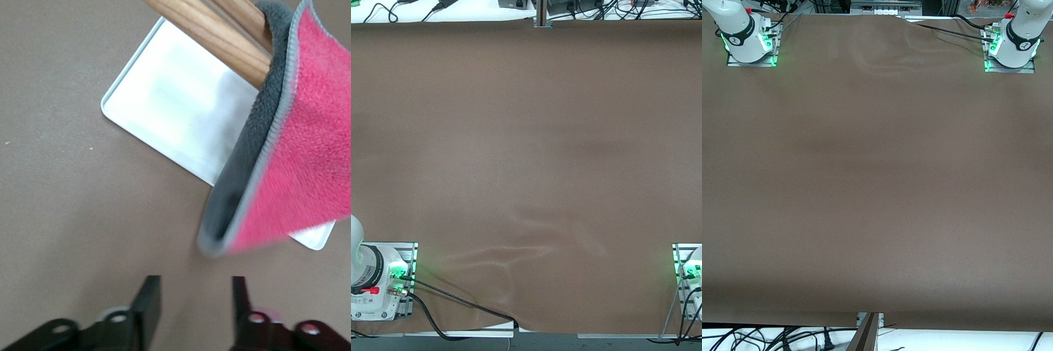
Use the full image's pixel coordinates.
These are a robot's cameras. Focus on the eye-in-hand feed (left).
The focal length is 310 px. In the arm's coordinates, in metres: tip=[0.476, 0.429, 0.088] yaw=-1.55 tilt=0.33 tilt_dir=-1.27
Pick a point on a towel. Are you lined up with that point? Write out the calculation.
Towel: pixel (333, 173)
Going straight down, the gripper lands at: (167, 253)
Error right in the image ≈ 0.062 m
Error up in the image ≈ 0.063 m
Image right, in the arm's axes = (cos(yaw), sin(yaw)) = (cos(-1.55), sin(-1.55)) = (0.021, -1.000)
Image up, in the arm's axes = (-sin(yaw), cos(yaw)) = (1.000, 0.021)
Move = error right × image right + error up × image up = 0.062 × (0.021, -1.000) + 0.063 × (1.000, 0.021) = (0.064, -0.061) m
New position = tip + move = (0.476, 0.429) + (0.064, -0.061) = (0.540, 0.368) m
Length of the move = √(0.064² + (-0.061)²) = 0.088 m
Lined up (within 0.02 m)? 0.088 ≥ 0.02, so no
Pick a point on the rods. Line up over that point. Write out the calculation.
Rods: pixel (213, 32)
Going straight down, the gripper lands at: (167, 253)
Error right in the image ≈ 0.001 m
Error up in the image ≈ 0.124 m
Image right, in the arm's axes = (cos(yaw), sin(yaw)) = (cos(-1.55), sin(-1.55)) = (0.021, -1.000)
Image up, in the arm's axes = (-sin(yaw), cos(yaw)) = (1.000, 0.021)
Move = error right × image right + error up × image up = 0.001 × (0.021, -1.000) + 0.124 × (1.000, 0.021) = (0.124, 0.002) m
New position = tip + move = (0.476, 0.429) + (0.124, 0.002) = (0.600, 0.431) m
Length of the move = √(0.124² + 0.002²) = 0.124 m
Lined up before the move (within 0.02 m)? 0.124 ≥ 0.02, so no
